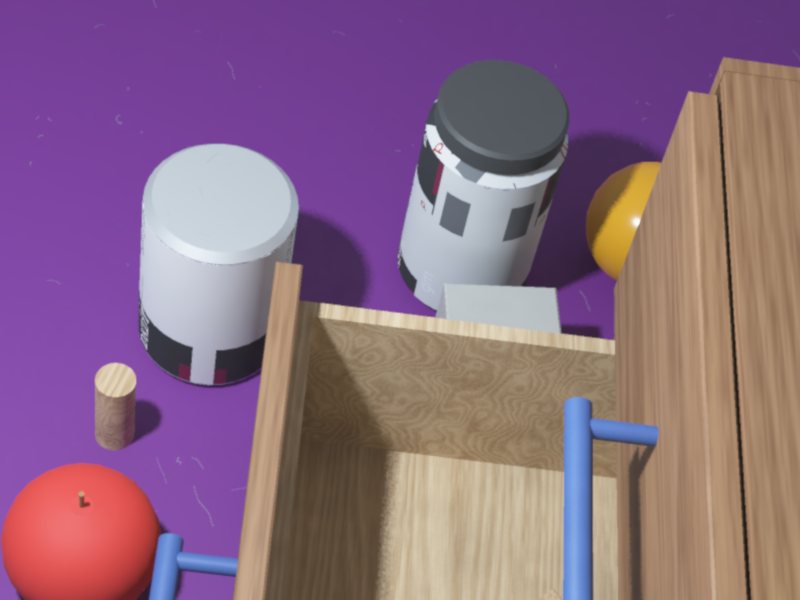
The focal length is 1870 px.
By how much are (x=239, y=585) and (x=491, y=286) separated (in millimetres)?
265

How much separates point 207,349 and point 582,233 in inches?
9.51

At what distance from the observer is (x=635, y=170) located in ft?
3.290

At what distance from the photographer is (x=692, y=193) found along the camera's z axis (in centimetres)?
70.3

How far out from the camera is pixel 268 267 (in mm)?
889

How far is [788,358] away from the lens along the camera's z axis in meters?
0.649

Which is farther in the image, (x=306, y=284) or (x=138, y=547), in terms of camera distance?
(x=306, y=284)

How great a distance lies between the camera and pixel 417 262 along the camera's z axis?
0.983 m

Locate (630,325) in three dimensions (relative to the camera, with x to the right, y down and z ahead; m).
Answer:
(0.097, 0.011, 0.789)

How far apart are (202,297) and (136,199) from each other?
149 mm

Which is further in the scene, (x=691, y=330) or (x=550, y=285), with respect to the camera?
(x=550, y=285)

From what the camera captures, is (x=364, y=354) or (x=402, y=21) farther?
(x=402, y=21)

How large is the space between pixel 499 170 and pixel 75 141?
267 millimetres

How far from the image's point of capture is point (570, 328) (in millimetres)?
1010

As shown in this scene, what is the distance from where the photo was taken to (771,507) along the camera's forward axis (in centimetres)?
61.1

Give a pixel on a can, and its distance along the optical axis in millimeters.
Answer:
[212, 260], 871 millimeters

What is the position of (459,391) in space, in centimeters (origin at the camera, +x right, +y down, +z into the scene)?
(2.8, 4.4, 89.1)

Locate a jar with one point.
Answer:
(483,179)

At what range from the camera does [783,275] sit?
2.200ft
